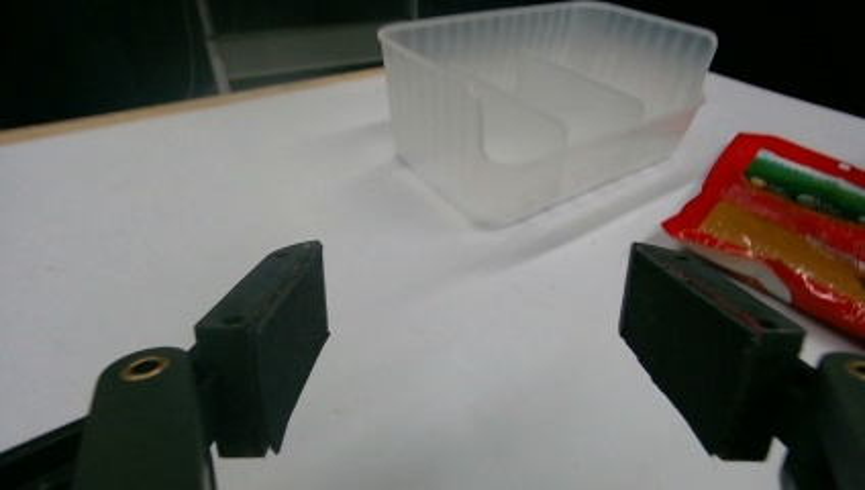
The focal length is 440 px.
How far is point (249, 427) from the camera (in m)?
0.066
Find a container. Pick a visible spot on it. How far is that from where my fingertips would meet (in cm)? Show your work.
Where the fingertips would meet: at (470, 274), depth ≈ 11.4 cm
Container: at (545, 94), depth ≈ 37.2 cm
Forward = object depth - fingertip depth = 37.2 - 11.4 = 25.8 cm
Right of the fingertips ≈ 8.5 cm
Down from the fingertips ≈ -13.4 cm
Total distance = sqrt(forward^2 + right^2 + down^2) = sqrt(25.8^2 + 8.5^2 + (-13.4)^2) = 30.3 cm
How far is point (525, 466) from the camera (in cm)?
17.7
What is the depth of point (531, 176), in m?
0.268
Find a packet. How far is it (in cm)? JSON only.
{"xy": [770, 221], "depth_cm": 27.7}
